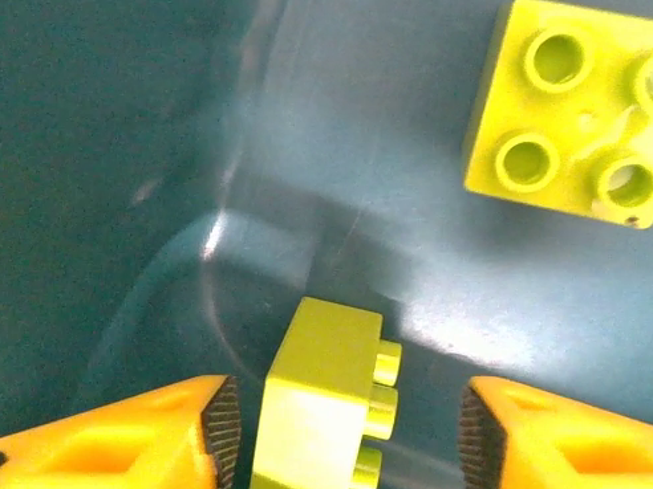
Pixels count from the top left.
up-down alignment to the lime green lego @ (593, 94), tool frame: 53 millimetres up
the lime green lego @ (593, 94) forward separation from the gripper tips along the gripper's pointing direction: 11 millimetres
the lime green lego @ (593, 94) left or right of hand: right
